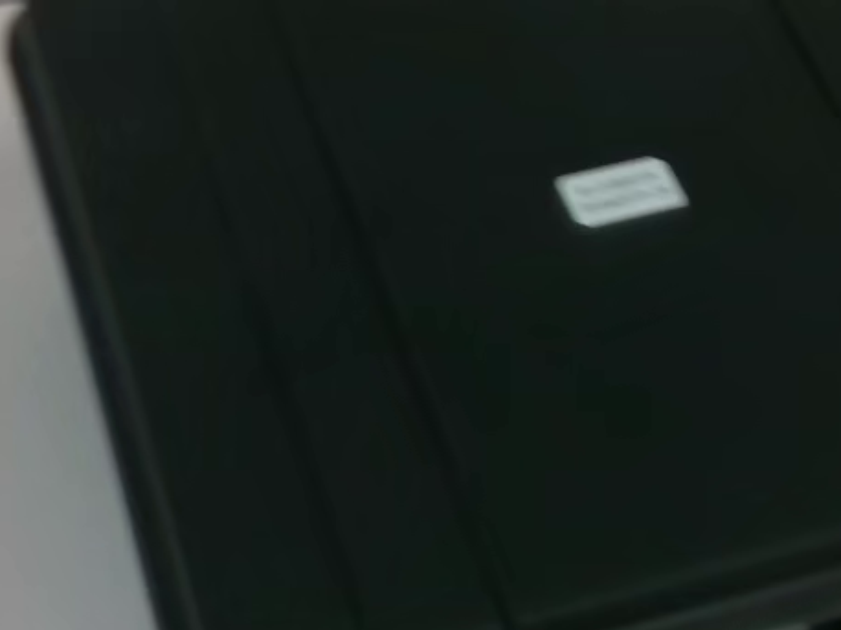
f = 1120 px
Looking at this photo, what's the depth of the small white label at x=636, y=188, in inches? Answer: Roughly 10.9 in.
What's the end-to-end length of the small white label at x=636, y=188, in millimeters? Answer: Roughly 29 mm.
